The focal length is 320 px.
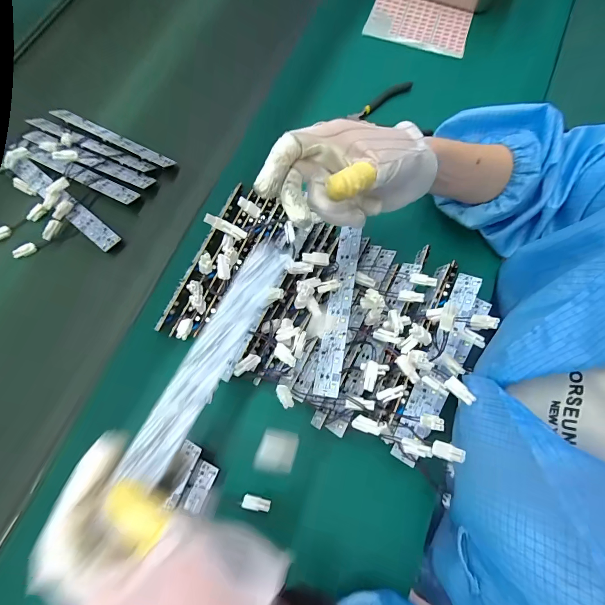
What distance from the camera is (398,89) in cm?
44.2

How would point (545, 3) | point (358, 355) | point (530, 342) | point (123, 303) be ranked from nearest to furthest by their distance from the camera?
point (530, 342) → point (358, 355) → point (123, 303) → point (545, 3)

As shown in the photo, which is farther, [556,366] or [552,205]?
[552,205]

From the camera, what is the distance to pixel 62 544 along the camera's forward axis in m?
0.15

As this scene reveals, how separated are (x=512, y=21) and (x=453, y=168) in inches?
20.00

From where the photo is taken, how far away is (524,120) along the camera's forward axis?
340 mm

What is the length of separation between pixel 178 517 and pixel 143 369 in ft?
1.24

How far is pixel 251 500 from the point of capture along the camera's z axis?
0.987 ft

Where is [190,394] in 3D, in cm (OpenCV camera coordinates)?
(-6.9, 5.7, 19.7)

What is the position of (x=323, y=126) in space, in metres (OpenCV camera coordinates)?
(0.016, -0.135, 0.245)

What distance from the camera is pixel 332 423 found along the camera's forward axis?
0.32 meters

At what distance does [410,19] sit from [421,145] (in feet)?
1.42

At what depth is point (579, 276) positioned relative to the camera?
9.75 inches

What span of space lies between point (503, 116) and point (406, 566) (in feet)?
1.55

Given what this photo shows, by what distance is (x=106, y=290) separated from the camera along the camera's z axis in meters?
0.50

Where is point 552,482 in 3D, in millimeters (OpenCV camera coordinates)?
(123, 88, 157)

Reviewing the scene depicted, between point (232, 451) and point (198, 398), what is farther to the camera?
point (232, 451)

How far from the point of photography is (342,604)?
25.5 centimetres

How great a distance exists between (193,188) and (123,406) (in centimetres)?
33.5

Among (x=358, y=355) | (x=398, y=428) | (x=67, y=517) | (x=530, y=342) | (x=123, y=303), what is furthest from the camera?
(x=123, y=303)

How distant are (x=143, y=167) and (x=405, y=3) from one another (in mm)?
482

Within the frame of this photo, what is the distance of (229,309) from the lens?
0.21 meters

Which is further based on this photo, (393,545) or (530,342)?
(393,545)
